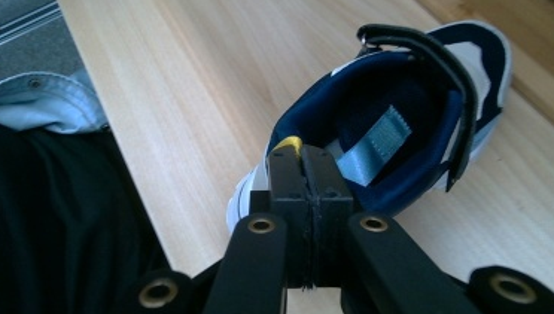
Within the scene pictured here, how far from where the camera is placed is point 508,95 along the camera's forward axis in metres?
0.244

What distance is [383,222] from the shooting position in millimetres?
72

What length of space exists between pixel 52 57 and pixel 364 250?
1.395 meters

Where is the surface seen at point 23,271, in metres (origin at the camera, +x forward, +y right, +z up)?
(0.220, -0.176, -0.079)

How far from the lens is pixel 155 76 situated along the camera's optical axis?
27.5cm

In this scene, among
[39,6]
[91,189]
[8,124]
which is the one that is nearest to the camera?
[91,189]

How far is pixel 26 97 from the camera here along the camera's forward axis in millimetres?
334

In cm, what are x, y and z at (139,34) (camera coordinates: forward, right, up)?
(29.3, -12.8, 11.3)

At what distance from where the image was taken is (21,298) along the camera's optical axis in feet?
0.707

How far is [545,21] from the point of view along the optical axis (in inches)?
10.11

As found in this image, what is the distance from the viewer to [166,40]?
11.34 inches

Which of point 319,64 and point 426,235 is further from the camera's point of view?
point 319,64

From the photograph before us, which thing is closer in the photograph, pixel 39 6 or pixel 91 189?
pixel 91 189

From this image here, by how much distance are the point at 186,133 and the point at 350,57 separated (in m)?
0.147

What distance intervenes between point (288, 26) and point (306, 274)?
249 millimetres

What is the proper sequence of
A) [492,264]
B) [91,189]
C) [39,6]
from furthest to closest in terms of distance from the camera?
[39,6]
[91,189]
[492,264]

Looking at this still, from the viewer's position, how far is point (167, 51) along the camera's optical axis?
28.4 centimetres

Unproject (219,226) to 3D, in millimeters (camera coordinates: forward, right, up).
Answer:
(227, -40, -49)

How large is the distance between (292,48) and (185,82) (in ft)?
0.314

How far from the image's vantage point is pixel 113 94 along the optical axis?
0.895 feet

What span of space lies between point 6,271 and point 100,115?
0.578 ft

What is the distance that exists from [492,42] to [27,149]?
0.368 meters

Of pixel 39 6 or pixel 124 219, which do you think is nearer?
pixel 124 219
